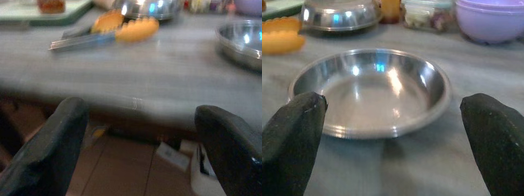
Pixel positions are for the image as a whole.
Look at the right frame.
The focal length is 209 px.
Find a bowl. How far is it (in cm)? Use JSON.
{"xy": [371, 90], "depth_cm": 22.8}
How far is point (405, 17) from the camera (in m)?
0.43
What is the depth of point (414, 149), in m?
0.17
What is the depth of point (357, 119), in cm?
19.3
